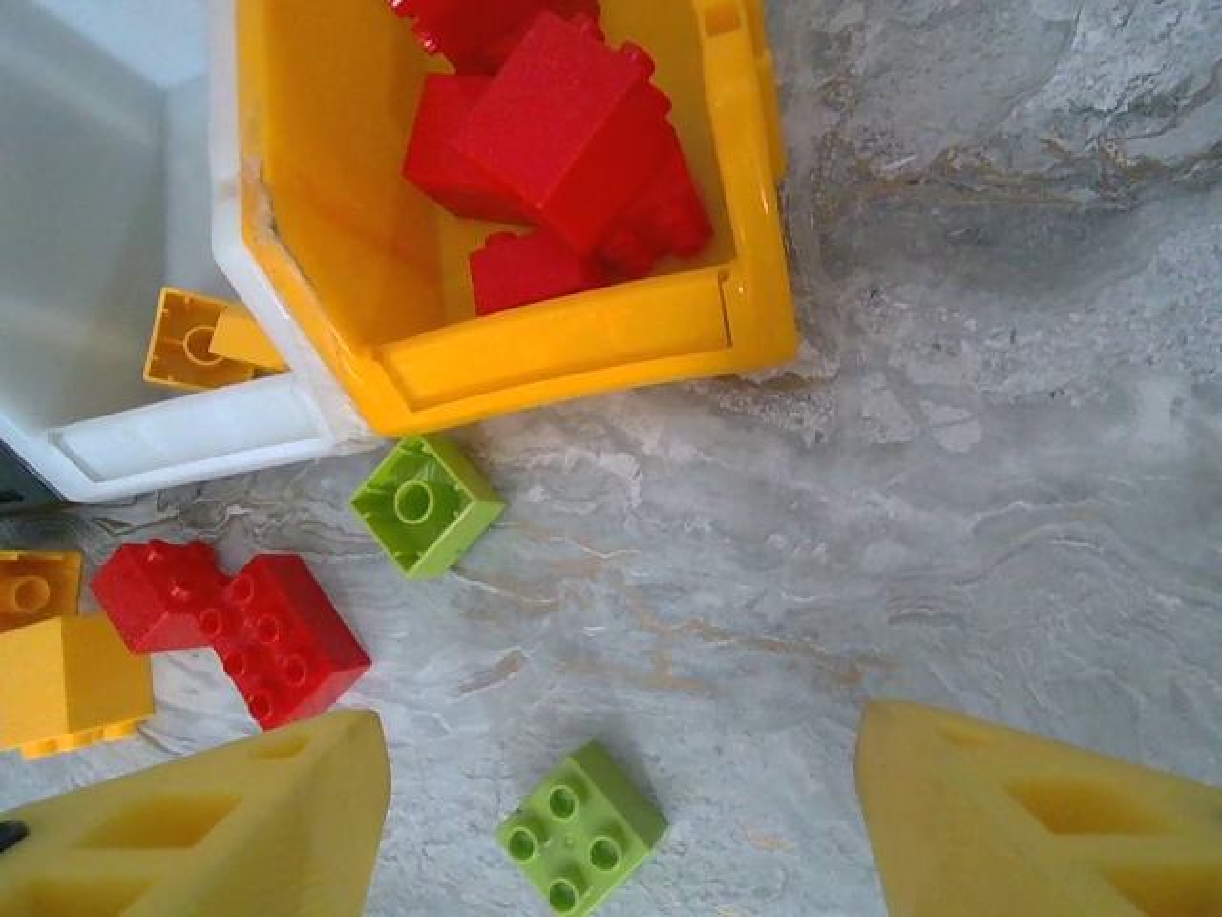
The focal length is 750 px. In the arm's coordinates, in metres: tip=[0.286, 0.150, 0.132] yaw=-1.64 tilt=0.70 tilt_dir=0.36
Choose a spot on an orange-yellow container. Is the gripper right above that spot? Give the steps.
Orange-yellow container: pixel (363, 258)
Spot straight below the gripper: (765, 662)
Error right in the image ≈ -0.095 m
Error up in the image ≈ 0.111 m
Image right, in the arm's axes = (cos(yaw), sin(yaw)) = (cos(-1.64), sin(-1.64)) = (-0.069, -0.998)
Image up, in the arm's axes = (-sin(yaw), cos(yaw)) = (0.998, -0.069)
Move = error right × image right + error up × image up = -0.095 × (-0.069, -0.998) + 0.111 × (0.998, -0.069) = (0.117, 0.087) m
Target = tip + move = (0.286, 0.150) + (0.117, 0.087) = (0.403, 0.237) m
Length of the move = √(0.117² + 0.087²) = 0.146 m
Lined up (within 0.02 m)? 0.146 ≥ 0.02, so no
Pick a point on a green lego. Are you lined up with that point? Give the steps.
Green lego: pixel (579, 835)
Spot straight below the gripper: (765, 662)
Error right in the image ≈ -0.048 m
Error up in the image ≈ -0.042 m
Image right, in the arm's axes = (cos(yaw), sin(yaw)) = (cos(-1.64), sin(-1.64)) = (-0.069, -0.998)
Image up, in the arm's axes = (-sin(yaw), cos(yaw)) = (0.998, -0.069)
Move = error right × image right + error up × image up = -0.048 × (-0.069, -0.998) + (-0.042) × (0.998, -0.069) = (-0.039, 0.051) m
Target = tip + move = (0.286, 0.150) + (-0.039, 0.051) = (0.247, 0.201) m
Length of the move = √((-0.039)² + 0.051²) = 0.064 m
Lined up (within 0.02 m)? 0.064 ≥ 0.02, so no
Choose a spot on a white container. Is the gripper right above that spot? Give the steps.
White container: pixel (104, 81)
Spot straight below the gripper: (765, 662)
Error right in the image ≈ -0.226 m
Error up in the image ≈ 0.211 m
Image right, in the arm's axes = (cos(yaw), sin(yaw)) = (cos(-1.64), sin(-1.64)) = (-0.069, -0.998)
Image up, in the arm's axes = (-sin(yaw), cos(yaw)) = (0.998, -0.069)
Move = error right × image right + error up × image up = -0.226 × (-0.069, -0.998) + 0.211 × (0.998, -0.069) = (0.226, 0.211) m
Target = tip + move = (0.286, 0.150) + (0.226, 0.211) = (0.512, 0.361) m
Length of the move = √(0.226² + 0.211²) = 0.309 m
Lined up (within 0.02 m)? 0.309 ≥ 0.02, so no
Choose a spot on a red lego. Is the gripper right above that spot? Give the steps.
Red lego: pixel (149, 587)
Spot straight below the gripper: (765, 662)
Error right in the image ≈ -0.185 m
Error up in the image ≈ 0.024 m
Image right, in the arm's axes = (cos(yaw), sin(yaw)) = (cos(-1.64), sin(-1.64)) = (-0.069, -0.998)
Image up, in the arm's axes = (-sin(yaw), cos(yaw)) = (0.998, -0.069)
Move = error right × image right + error up × image up = -0.185 × (-0.069, -0.998) + 0.024 × (0.998, -0.069) = (0.037, 0.183) m
Target = tip + move = (0.286, 0.150) + (0.037, 0.183) = (0.323, 0.333) m
Length of the move = √(0.037² + 0.183²) = 0.187 m
Lined up (within 0.02 m)? 0.187 ≥ 0.02, so no
